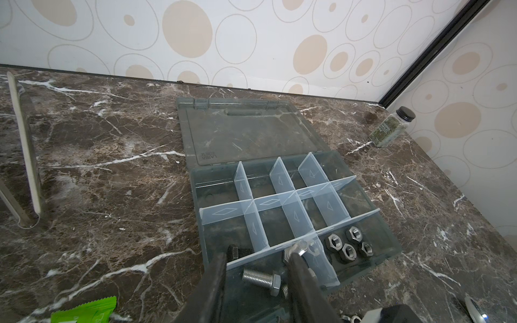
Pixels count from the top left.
How does the arm need to move the fingertips, in the gripper frame, to reach the silver screw at (261, 279), in millimetres? A rough figure will do. Just the number. Use signs: + is left and down and forward.
Answer:
-8, 146, 84
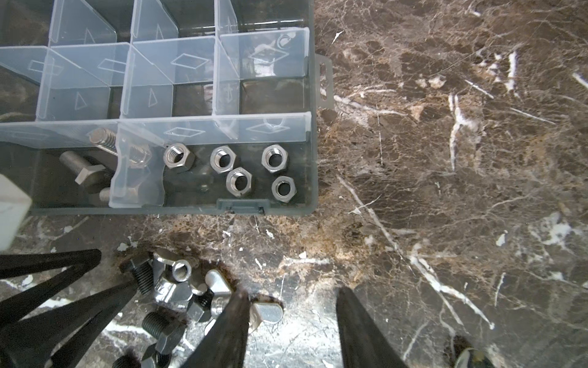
How does the arm need to move the fingertips, in the gripper frame, to reach the translucent divider at (136, 172), in millimetres? A rough figure will do. Just the number. Count left and down and forward as positive.
Answer:
128, -18, 96
